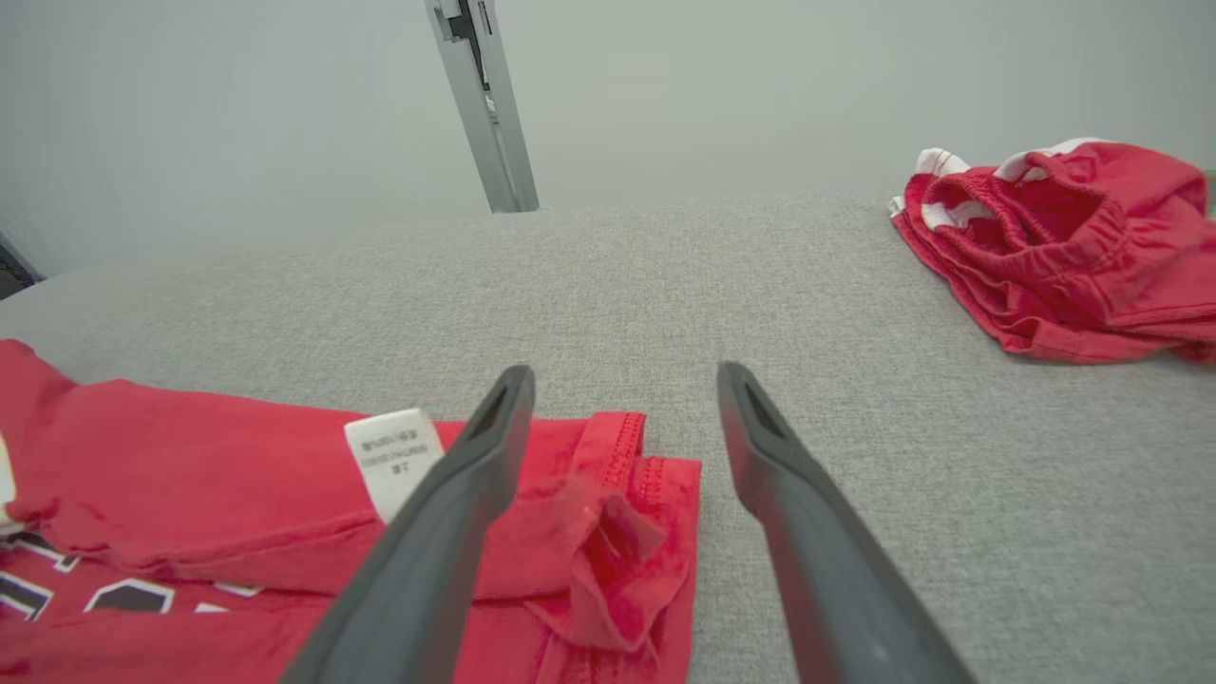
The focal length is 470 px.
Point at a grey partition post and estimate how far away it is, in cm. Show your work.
Position in the image: (496, 101)
Opposite edges: (457, 110), (514, 97)
Size in pixels = sqrt((514 - 457)^2 + (110 - 97)^2) = 58 px
Actual size: about 8.0 cm
Depth = focal length * actual size / size in pixels = 470 * 8.0 / 58 = 64.8 cm
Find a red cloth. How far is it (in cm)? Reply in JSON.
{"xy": [192, 490], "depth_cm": 18.6}
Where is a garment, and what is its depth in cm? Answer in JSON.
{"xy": [1007, 238], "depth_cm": 22.2}
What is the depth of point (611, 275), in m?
0.287
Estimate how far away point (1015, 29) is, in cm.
51.5
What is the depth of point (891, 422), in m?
0.183
